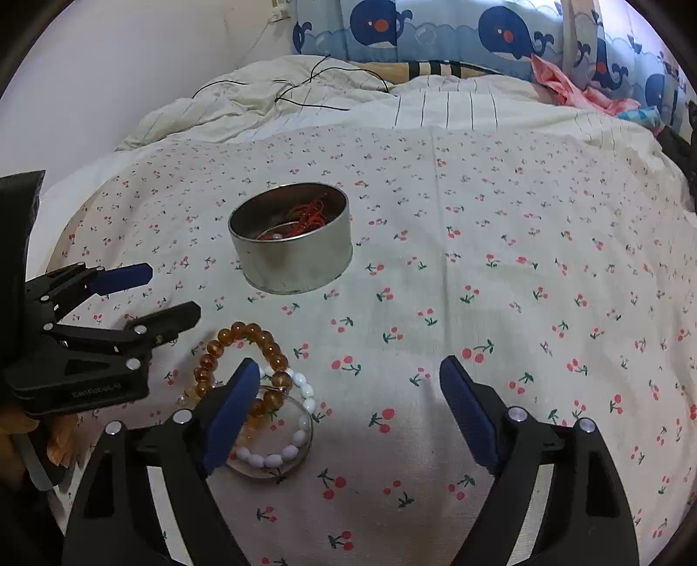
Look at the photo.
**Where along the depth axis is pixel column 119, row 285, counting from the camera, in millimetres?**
Approximately 152 millimetres

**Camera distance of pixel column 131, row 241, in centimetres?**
Approximately 30.1 centimetres

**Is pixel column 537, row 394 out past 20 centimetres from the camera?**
No

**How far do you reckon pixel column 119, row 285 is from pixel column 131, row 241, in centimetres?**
Approximately 22.3 centimetres

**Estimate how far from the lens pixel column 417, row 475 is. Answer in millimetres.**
Approximately 99 millimetres

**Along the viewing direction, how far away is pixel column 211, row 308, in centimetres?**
Approximately 19.5 centimetres

